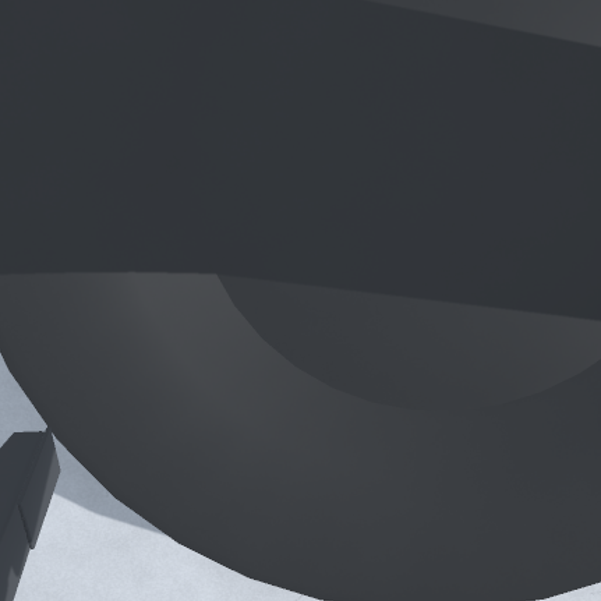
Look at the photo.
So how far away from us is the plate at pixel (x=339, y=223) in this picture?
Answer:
19 centimetres
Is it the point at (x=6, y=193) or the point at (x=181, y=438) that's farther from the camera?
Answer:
the point at (x=181, y=438)
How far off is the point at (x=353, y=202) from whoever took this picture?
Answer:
19 centimetres
